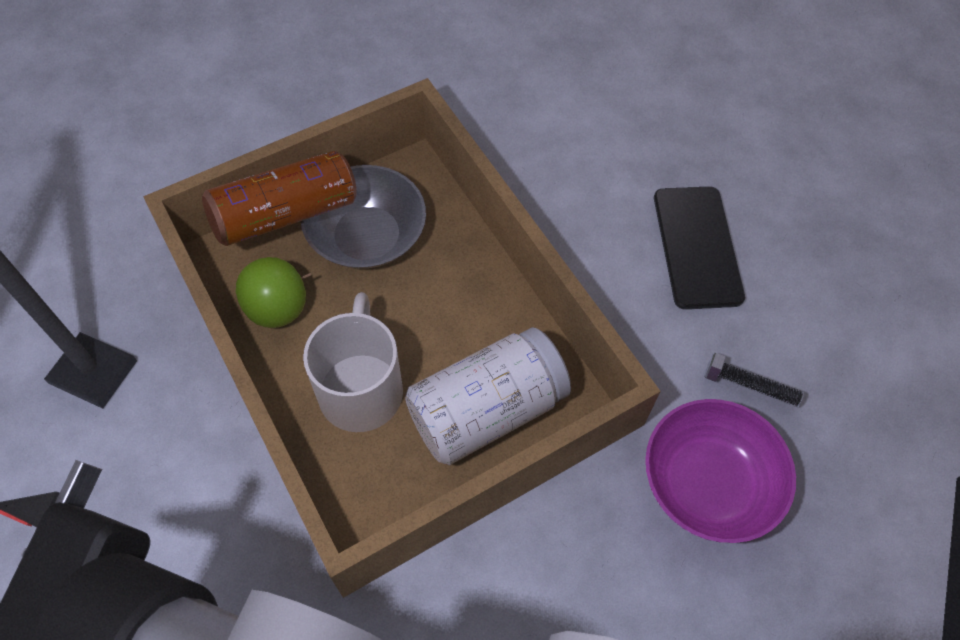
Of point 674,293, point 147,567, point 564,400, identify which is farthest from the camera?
point 674,293

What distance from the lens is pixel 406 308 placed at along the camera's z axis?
0.83 m

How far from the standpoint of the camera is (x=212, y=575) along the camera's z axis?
27.92 inches

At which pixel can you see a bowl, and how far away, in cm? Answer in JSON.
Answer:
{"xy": [370, 221], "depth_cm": 87.2}

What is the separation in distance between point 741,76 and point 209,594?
825 mm

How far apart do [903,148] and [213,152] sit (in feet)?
2.44

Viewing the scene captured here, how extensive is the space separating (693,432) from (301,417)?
13.73 inches

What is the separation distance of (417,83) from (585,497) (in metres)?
0.44

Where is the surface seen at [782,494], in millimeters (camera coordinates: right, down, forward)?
(253, 146, 723)

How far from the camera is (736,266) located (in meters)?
0.85

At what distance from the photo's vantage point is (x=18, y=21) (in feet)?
3.31

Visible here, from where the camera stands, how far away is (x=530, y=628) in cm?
69.3

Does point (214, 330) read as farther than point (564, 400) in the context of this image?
No

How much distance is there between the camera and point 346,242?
2.821 feet

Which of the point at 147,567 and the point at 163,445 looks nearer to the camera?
the point at 147,567

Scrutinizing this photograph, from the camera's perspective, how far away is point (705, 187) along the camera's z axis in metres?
0.90

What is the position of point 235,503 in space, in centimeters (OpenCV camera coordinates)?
(-20.9, 15.7, 73.8)

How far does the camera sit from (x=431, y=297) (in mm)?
835
